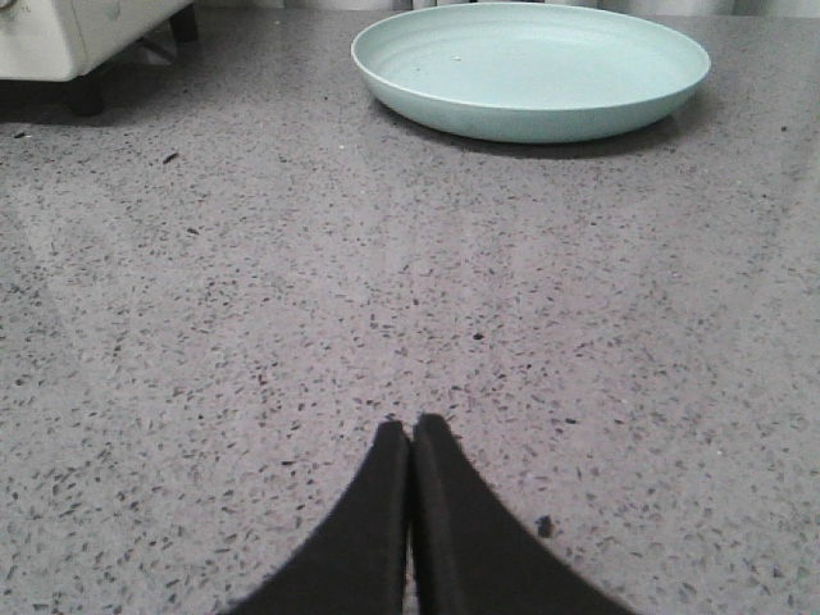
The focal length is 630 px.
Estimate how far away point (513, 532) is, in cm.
7.6
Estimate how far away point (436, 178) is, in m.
0.29
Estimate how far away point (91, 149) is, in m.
0.32
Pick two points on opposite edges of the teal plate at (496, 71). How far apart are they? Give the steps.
Physical span: about 18.3 cm
Opposite edges: (361, 73), (706, 73)
Apparent span = 706 - 361 = 345 px
